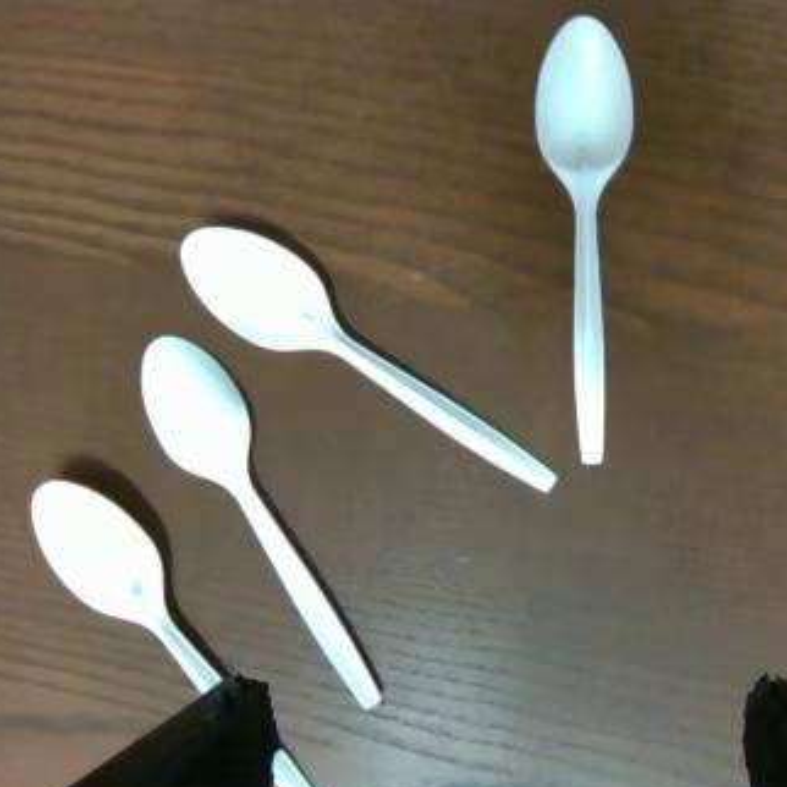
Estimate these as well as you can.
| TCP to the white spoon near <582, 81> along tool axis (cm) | 26 |
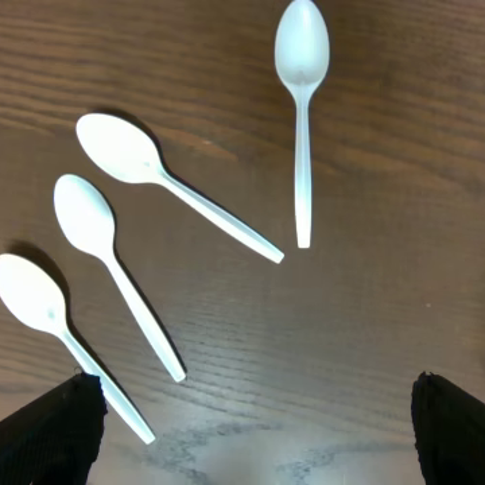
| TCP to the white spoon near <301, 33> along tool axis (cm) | 26 |
